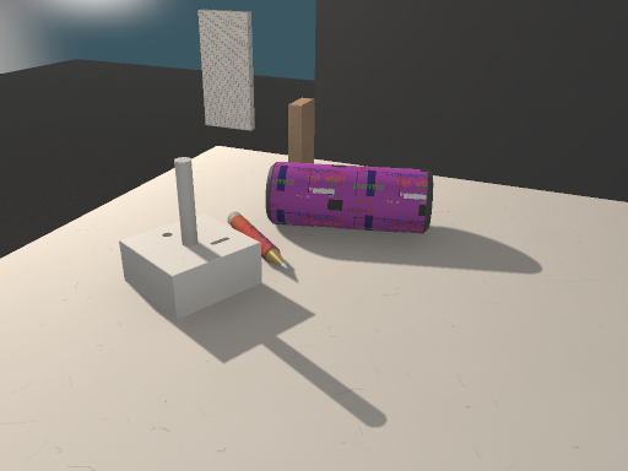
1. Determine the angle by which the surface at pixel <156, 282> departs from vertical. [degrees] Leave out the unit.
0
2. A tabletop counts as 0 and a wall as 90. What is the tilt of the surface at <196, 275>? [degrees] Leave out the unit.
89
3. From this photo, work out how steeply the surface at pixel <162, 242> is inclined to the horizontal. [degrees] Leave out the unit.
3
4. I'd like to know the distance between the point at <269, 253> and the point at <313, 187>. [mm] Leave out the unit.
70
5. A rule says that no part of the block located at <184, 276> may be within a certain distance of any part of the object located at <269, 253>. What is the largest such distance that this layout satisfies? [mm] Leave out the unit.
18
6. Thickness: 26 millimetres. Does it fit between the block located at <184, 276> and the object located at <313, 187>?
Yes
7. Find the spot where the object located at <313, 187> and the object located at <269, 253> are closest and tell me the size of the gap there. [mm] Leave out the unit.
16
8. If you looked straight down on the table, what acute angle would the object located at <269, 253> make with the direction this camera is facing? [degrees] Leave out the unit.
30
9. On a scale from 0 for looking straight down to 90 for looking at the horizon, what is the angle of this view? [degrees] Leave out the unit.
64
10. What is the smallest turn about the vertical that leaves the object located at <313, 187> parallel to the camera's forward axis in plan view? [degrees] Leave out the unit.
83
